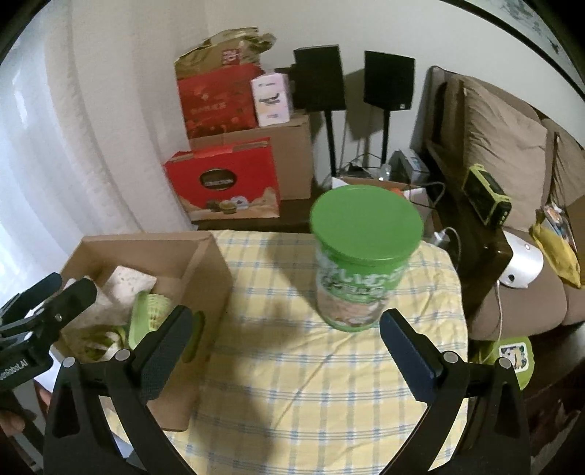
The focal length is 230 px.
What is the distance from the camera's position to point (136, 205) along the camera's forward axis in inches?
17.74

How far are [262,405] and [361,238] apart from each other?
0.204 meters

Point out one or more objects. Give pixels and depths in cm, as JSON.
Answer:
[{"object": "checked tablecloth", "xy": [293, 384], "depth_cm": 21.7}, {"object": "cardboard box", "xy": [205, 289], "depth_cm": 24.9}, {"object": "green-lidded canister", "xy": [360, 256], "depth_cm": 15.9}]

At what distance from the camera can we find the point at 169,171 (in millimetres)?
599

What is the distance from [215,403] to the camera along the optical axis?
203 mm

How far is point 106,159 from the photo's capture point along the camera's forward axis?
0.331m

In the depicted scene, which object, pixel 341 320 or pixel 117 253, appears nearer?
pixel 341 320

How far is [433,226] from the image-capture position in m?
0.612

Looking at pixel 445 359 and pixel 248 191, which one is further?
pixel 248 191

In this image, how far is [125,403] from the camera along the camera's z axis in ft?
0.127

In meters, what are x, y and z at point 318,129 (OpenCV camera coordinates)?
(0.142, -0.515, 0.924)

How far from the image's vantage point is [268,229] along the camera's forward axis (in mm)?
681

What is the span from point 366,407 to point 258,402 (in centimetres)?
11.9

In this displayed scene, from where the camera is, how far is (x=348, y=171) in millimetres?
927

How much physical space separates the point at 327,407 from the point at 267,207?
577 millimetres

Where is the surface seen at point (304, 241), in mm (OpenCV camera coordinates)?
(28, -2, 372)

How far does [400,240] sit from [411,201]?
1.945 ft

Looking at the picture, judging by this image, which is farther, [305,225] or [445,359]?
[305,225]
